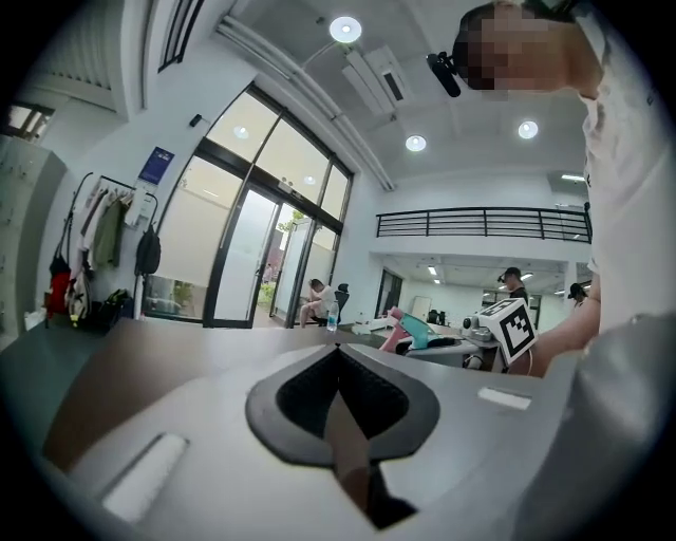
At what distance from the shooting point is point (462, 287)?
6.113 meters

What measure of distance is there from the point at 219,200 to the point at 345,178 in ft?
11.136

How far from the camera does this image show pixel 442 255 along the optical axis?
369.7 centimetres

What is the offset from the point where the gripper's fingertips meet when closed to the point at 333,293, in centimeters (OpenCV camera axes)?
(-10.0, 42.6, 288.9)

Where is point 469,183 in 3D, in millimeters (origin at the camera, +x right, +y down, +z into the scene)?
(3641, -2350, 3392)

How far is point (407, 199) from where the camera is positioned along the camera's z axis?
14.784 ft

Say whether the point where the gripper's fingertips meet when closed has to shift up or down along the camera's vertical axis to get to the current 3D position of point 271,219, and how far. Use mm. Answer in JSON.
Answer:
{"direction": "up", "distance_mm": 919}

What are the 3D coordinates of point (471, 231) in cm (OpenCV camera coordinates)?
(331.7, -89.6, 325.7)

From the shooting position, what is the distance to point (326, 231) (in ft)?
12.506

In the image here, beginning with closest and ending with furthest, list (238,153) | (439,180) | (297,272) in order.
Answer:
(238,153) → (297,272) → (439,180)

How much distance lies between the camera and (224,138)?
1.772 meters

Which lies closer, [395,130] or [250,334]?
[250,334]

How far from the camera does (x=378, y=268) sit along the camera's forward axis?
210.84 inches

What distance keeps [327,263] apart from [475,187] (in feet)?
14.839

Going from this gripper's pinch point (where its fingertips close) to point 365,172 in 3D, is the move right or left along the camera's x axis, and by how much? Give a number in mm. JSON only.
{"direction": "right", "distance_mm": 820}

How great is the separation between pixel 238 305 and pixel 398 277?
20.538 feet

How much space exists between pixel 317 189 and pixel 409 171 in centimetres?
326.2

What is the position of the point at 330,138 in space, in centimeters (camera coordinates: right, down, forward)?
(-19.2, -309.2, 322.3)

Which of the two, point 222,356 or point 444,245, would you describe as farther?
point 444,245

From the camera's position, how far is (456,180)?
3635 mm

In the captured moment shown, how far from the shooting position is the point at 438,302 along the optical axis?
6.568 m

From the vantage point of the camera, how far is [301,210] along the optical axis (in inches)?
122.57

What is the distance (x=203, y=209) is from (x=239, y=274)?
1112 mm

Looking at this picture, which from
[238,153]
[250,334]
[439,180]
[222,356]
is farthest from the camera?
[439,180]

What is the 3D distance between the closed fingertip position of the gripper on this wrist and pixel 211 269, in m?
2.628

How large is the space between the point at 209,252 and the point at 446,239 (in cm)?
487.8
